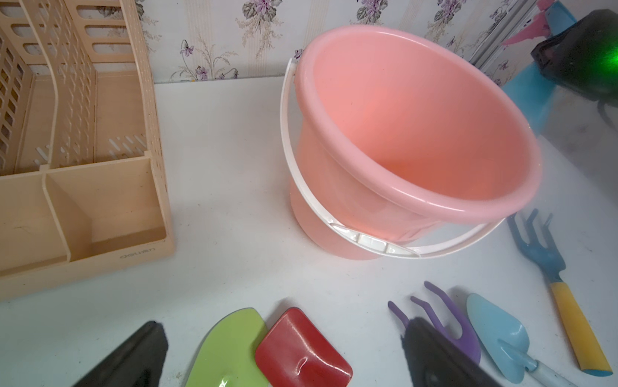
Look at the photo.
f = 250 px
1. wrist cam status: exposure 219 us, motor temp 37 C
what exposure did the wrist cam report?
219 us
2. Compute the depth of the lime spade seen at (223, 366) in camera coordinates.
23.3 cm
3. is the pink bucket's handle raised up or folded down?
folded down
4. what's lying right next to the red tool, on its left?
A green tool is right next to it on the left.
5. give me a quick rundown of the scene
A big pink bucket with a white handle sits on a white surface, with a beige plastic rack off to the left. Colorful toy-like garden tools are spread around the front and right, and there's floral wallpaper behind.
